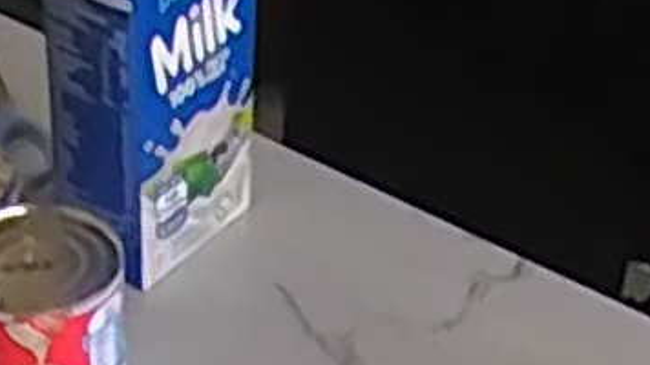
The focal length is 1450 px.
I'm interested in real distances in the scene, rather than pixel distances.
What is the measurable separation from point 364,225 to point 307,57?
89.1 cm

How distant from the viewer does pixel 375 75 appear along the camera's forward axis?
1589 mm

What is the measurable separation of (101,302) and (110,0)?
12.9 centimetres

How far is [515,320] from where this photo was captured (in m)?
0.701

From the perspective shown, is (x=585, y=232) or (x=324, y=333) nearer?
(x=324, y=333)

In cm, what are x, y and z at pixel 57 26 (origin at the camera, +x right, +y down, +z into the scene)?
(-11.6, -6.8, 62.4)

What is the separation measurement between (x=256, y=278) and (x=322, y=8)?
0.906 meters

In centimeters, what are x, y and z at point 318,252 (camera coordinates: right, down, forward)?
(-0.3, 3.6, 73.6)

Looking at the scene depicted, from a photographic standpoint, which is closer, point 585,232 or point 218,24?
point 218,24

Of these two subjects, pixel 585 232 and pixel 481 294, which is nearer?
pixel 481 294

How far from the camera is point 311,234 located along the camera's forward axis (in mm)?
749

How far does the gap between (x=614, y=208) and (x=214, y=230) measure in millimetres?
851

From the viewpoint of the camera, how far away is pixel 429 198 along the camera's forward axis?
1.612m

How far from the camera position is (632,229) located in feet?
4.930

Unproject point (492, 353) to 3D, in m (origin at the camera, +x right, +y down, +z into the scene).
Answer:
(0.078, 0.080, 0.684)

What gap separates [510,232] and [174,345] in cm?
94.1

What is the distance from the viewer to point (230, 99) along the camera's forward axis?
0.697m

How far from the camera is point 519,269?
2.392 ft

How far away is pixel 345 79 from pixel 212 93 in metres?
0.925

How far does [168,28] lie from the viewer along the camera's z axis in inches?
25.01

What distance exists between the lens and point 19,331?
576mm
